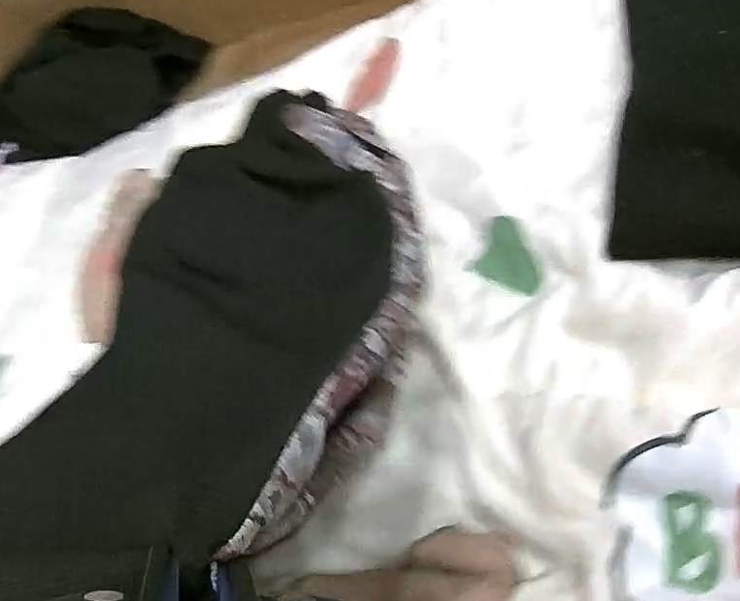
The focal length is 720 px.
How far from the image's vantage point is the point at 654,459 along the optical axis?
282mm

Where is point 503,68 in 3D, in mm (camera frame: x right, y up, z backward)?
(92, 153, -453)

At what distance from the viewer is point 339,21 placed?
659mm

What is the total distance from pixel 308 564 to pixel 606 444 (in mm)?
163

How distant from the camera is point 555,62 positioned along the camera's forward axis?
1.407 feet

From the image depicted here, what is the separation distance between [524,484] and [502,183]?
179 mm

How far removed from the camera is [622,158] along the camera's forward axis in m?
0.33

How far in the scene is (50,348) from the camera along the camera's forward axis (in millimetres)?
619

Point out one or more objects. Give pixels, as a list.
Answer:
- patterned pale fabric (364, 359)

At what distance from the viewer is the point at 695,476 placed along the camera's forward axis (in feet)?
0.88

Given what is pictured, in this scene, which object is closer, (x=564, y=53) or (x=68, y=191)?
(x=564, y=53)

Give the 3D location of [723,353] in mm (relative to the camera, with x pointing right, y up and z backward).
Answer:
(153, -17, -282)

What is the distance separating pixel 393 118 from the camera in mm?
499

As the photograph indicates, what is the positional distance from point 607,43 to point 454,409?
244mm

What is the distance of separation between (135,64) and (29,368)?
367 mm

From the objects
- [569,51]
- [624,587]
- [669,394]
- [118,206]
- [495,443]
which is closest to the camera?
[624,587]

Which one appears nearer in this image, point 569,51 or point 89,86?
point 569,51

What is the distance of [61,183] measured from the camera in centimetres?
79.1
